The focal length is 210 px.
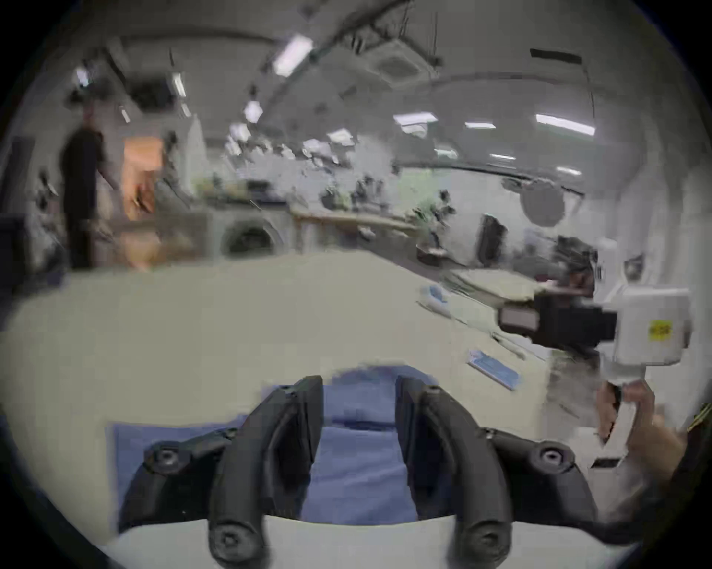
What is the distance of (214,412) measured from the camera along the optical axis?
0.800 feet

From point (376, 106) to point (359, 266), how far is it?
7386 mm

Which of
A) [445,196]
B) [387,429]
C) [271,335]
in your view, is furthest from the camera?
[445,196]

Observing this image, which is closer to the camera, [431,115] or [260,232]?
[260,232]

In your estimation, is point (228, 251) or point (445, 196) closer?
point (228, 251)

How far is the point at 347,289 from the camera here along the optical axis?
0.776m

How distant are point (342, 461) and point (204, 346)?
0.354 meters

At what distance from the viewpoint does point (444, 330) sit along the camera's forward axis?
600 mm

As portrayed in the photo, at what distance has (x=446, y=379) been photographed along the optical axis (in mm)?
404

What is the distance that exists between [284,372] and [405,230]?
2.214 m

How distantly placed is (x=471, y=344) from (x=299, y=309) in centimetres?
50.5

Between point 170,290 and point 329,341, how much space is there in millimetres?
567

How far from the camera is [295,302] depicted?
0.622 m

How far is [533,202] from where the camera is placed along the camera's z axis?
2517mm

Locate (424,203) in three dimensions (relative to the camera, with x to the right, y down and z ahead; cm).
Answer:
(168.0, -201.0, 481.4)

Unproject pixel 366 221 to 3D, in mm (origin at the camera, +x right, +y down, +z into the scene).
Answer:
(94, -595, 1909)

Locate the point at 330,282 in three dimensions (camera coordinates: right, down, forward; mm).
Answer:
(-101, -12, 823)

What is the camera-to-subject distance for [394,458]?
233 mm

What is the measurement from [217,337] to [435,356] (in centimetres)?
51.5

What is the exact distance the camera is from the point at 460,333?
1.939ft

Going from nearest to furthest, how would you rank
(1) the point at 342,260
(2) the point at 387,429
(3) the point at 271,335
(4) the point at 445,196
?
(2) the point at 387,429 → (3) the point at 271,335 → (1) the point at 342,260 → (4) the point at 445,196

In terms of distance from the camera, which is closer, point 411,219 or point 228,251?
point 228,251

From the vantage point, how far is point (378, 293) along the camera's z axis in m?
0.789
